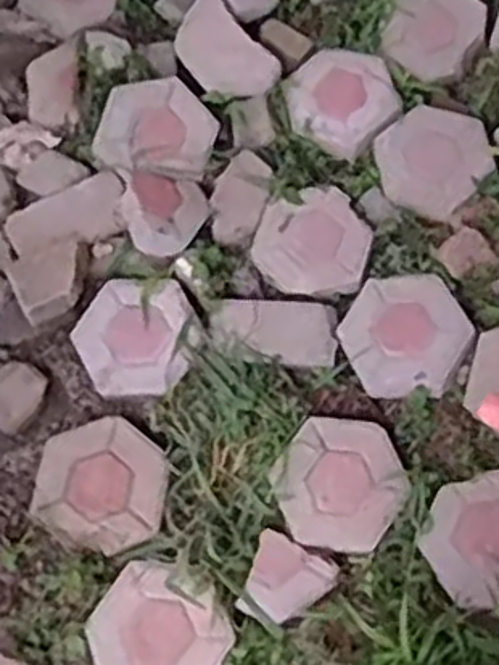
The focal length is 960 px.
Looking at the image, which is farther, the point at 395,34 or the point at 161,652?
the point at 395,34

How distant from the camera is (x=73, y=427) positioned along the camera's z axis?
60.54 inches

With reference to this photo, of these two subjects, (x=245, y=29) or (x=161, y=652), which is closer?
(x=161, y=652)

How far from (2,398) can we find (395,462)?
2.091 feet

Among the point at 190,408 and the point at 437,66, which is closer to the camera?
the point at 190,408

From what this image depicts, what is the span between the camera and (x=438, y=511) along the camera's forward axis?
4.762 feet

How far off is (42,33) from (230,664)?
1159 millimetres

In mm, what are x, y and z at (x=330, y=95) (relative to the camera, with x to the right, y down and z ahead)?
(149, -435, 1730)

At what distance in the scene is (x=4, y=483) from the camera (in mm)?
1555

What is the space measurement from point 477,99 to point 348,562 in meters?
0.859

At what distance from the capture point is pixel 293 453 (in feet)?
4.951

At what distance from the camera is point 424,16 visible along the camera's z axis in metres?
1.738

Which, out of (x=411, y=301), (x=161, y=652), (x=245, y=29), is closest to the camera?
(x=161, y=652)

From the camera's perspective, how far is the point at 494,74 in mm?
1723

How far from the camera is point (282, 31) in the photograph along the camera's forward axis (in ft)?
5.725

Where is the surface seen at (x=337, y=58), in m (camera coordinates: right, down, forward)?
(0.162, -0.506, 1.739)

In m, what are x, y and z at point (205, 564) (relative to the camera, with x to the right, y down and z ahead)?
(-0.065, 0.348, 1.465)

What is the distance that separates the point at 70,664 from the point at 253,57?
3.483 ft

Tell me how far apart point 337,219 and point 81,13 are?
0.631 m

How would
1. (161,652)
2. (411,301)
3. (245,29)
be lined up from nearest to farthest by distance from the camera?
1. (161,652)
2. (411,301)
3. (245,29)

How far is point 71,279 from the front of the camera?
160.3cm

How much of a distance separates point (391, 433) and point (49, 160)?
2.515ft

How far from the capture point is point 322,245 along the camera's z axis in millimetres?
1644
